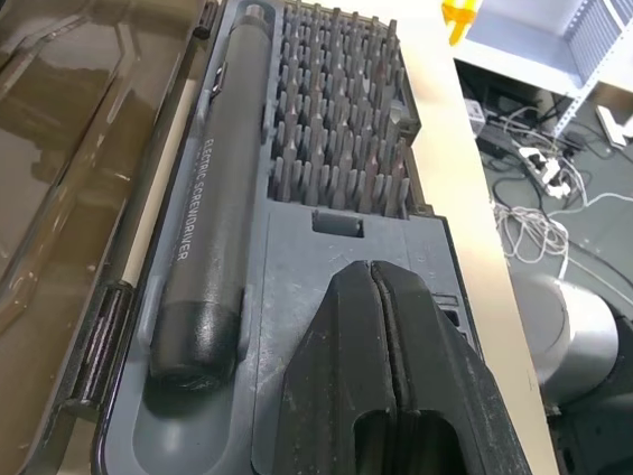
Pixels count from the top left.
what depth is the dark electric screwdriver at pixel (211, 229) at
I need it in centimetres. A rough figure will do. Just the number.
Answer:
10
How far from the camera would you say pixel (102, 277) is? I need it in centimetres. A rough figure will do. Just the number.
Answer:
10
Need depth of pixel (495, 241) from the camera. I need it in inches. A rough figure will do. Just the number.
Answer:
6
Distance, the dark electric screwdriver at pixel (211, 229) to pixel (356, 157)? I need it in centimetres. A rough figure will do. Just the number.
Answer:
6
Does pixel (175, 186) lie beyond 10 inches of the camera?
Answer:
nope
